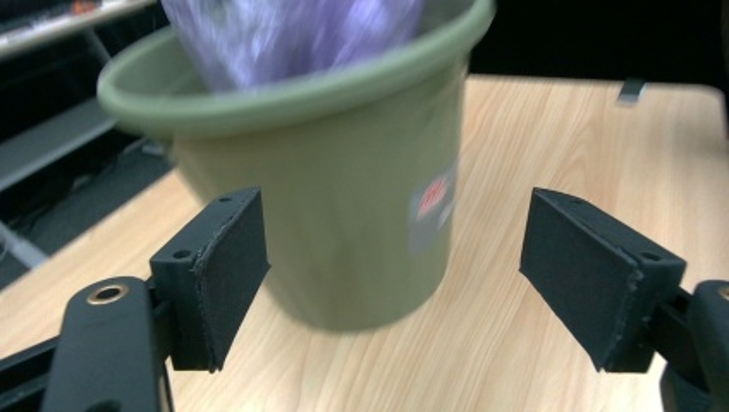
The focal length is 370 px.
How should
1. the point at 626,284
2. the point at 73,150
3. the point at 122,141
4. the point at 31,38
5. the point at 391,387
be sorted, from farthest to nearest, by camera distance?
1. the point at 122,141
2. the point at 73,150
3. the point at 31,38
4. the point at 391,387
5. the point at 626,284

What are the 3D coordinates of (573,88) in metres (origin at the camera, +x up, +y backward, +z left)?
(0.157, -0.492, -0.277)

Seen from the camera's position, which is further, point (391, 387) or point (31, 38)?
point (31, 38)

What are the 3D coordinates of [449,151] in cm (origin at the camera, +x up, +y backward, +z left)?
(3.1, -21.1, -4.8)

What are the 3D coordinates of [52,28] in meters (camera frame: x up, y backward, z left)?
(0.583, -1.211, 1.019)

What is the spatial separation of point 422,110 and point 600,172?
0.283 metres

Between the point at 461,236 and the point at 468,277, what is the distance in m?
0.047

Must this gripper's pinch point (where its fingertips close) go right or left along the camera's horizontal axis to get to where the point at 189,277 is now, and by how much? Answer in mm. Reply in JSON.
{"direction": "left", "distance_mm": 41}

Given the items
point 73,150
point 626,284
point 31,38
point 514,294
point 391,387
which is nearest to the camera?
point 626,284

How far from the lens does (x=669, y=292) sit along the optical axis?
0.067m

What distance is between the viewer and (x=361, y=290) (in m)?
0.243

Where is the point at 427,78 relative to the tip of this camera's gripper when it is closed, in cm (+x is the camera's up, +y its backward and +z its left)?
(5.7, -4.7, -1.7)

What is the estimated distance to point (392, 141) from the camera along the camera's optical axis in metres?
0.174

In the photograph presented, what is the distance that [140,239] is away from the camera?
1.359 feet

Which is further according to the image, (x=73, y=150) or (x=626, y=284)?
(x=73, y=150)

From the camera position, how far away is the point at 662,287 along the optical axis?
67mm

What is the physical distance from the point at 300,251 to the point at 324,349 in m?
0.098

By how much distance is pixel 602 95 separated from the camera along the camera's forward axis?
0.467 meters

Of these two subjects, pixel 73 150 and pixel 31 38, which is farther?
pixel 73 150

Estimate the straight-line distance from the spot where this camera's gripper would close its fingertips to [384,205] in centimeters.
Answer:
8.8

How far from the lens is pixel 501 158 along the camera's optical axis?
1.353 feet

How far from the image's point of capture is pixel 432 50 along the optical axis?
0.478 feet

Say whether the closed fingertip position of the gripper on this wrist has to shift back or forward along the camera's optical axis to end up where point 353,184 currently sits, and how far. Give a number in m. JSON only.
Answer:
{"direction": "forward", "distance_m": 0.071}

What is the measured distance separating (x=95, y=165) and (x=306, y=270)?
219.3 centimetres

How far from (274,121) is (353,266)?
0.365 feet

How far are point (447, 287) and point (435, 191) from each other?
0.111 m

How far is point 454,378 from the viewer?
9.50 inches
